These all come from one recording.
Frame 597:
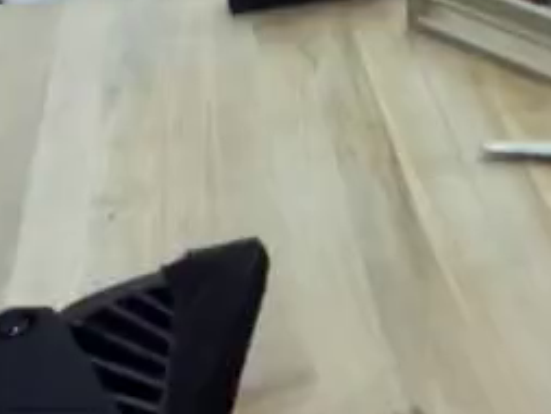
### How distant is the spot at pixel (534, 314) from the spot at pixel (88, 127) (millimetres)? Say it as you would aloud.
four hundred five millimetres

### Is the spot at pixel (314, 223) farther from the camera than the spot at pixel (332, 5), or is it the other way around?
the spot at pixel (332, 5)

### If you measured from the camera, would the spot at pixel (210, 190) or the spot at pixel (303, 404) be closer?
the spot at pixel (303, 404)

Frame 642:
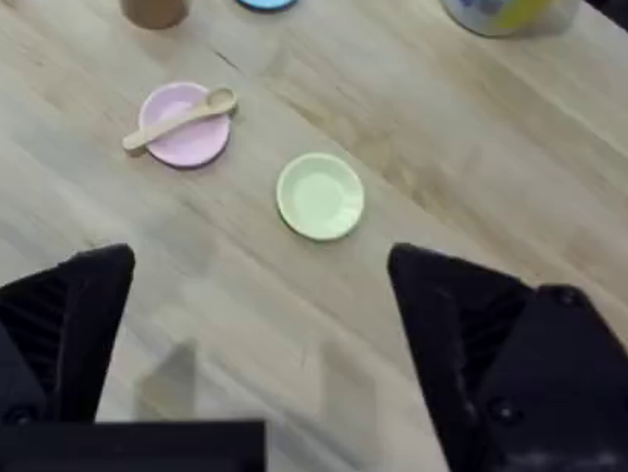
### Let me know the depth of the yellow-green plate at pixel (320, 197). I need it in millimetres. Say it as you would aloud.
five hundred four millimetres

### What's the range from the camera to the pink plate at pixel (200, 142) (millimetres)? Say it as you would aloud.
four hundred eighty-four millimetres

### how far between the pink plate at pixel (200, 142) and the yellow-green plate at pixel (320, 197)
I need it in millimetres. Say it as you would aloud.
one hundred seventeen millimetres

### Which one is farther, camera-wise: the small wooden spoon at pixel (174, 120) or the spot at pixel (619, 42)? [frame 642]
the spot at pixel (619, 42)

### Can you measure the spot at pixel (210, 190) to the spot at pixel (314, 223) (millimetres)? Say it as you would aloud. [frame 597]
ninety-one millimetres

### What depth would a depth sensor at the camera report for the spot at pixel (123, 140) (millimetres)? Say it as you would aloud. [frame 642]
four hundred fifty-nine millimetres

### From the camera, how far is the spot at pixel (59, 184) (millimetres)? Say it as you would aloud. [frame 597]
six hundred forty-nine millimetres

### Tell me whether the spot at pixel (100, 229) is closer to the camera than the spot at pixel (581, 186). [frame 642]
yes

